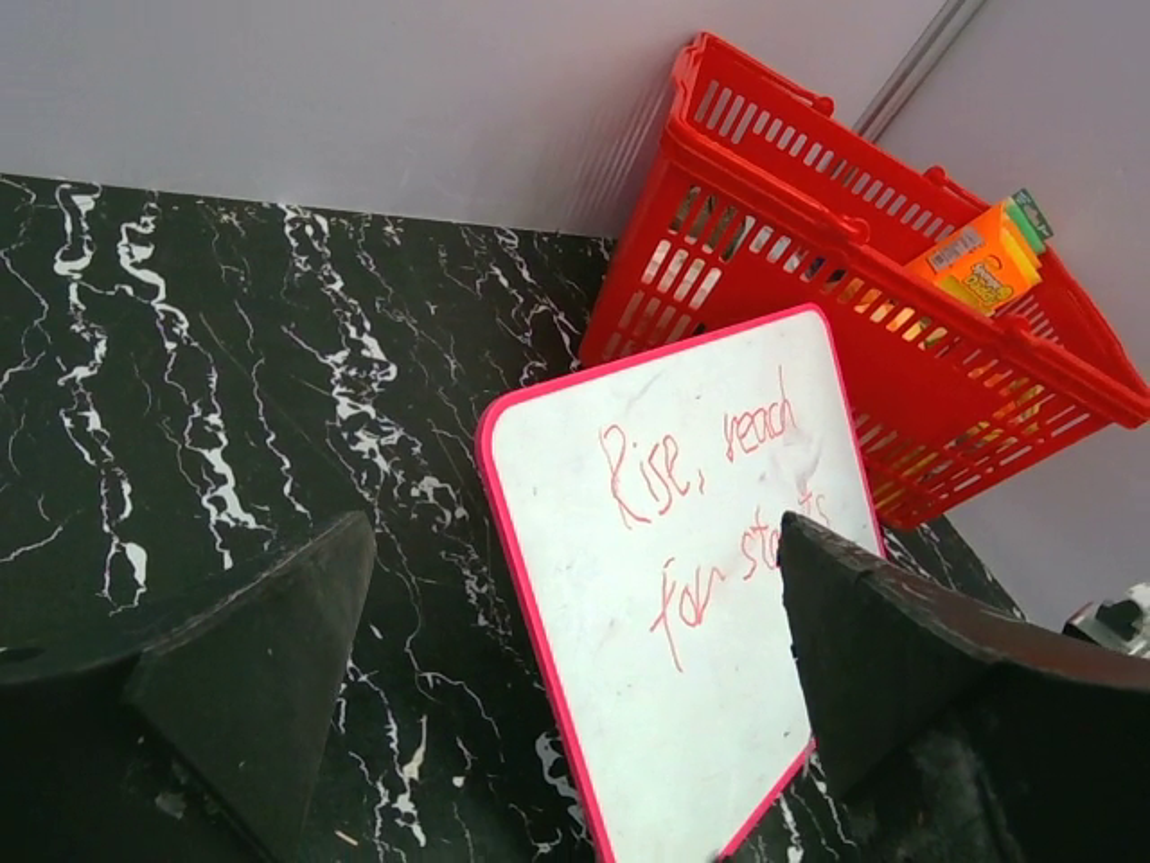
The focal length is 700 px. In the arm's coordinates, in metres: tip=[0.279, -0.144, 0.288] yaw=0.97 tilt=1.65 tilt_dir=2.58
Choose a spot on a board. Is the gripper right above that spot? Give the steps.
Board: at (719, 684)
Going straight down, the gripper lands at: (326, 860)
Gap right in the picture ≈ 0.183 m
Gap up in the picture ≈ 0.094 m
Picture right, in the arm's axes = (cos(yaw), sin(yaw)) = (cos(0.97), sin(0.97)) = (0.565, 0.825)
Picture up, in the arm's axes = (-sin(yaw), cos(yaw)) = (-0.825, 0.565)
Move = gap right × picture right + gap up × picture up = 0.183 × (0.565, 0.825) + 0.094 × (-0.825, 0.565) = (0.026, 0.204) m
New position = tip + move = (0.279, -0.144) + (0.026, 0.204) = (0.305, 0.060) m
Distance to move = √(0.026² + 0.204²) = 0.206 m
Lined up (within 0.02 m)? 0.206 ≥ 0.02, so no
